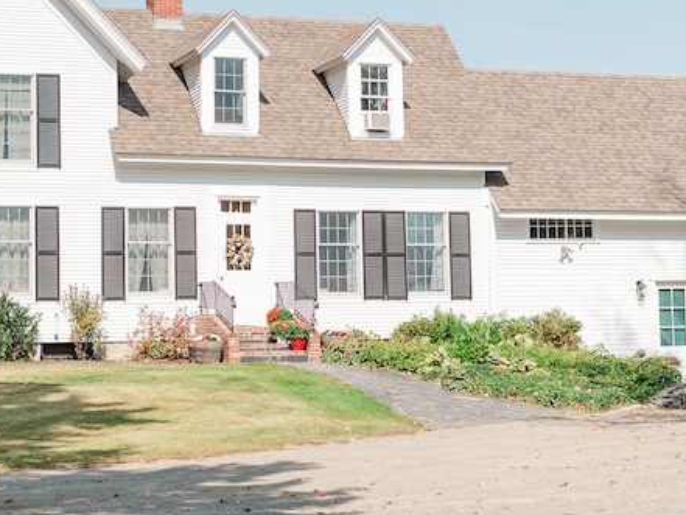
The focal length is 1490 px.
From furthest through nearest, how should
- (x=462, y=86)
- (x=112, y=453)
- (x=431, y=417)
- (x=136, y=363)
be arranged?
(x=462, y=86)
(x=136, y=363)
(x=431, y=417)
(x=112, y=453)

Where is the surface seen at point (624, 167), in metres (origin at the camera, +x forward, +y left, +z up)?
(33.48, -6.29, 2.03)

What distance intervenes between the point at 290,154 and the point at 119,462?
1357 centimetres

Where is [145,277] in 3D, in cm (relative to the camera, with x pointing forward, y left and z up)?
(2928, 387, -38)

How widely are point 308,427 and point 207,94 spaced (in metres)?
11.8

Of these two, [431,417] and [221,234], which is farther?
[221,234]

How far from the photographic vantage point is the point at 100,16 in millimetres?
28719

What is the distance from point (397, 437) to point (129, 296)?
1091 cm

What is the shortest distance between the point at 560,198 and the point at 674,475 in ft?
56.6

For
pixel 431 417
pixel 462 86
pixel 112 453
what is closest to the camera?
pixel 112 453

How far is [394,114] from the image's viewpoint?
31774 millimetres

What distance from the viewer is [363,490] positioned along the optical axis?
14.4 metres

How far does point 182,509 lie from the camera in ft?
44.2

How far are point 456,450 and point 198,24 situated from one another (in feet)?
58.2

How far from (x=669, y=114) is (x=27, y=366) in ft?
56.9

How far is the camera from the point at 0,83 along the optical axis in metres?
28.5

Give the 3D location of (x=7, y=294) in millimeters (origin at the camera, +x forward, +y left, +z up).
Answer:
(28176, 6333, -692)

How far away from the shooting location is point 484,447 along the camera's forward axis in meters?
18.0

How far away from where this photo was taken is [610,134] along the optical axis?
114 ft

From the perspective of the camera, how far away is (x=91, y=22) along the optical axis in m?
29.0

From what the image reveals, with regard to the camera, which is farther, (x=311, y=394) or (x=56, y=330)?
(x=56, y=330)

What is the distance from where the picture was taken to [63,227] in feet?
94.3

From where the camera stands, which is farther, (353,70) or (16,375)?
(353,70)
